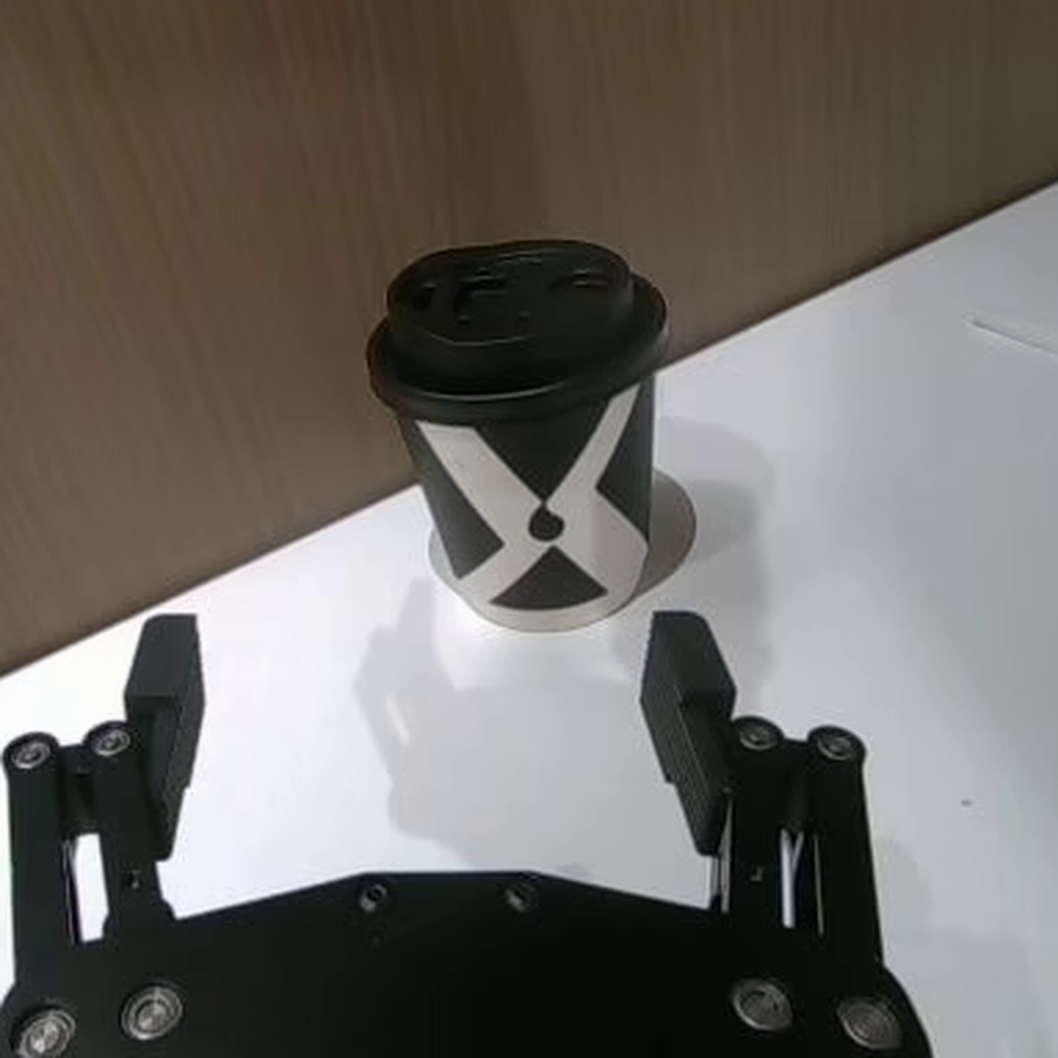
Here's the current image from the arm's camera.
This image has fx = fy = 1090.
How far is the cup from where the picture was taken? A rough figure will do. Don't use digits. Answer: Thirty centimetres.
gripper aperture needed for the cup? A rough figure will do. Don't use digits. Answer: Seven centimetres.
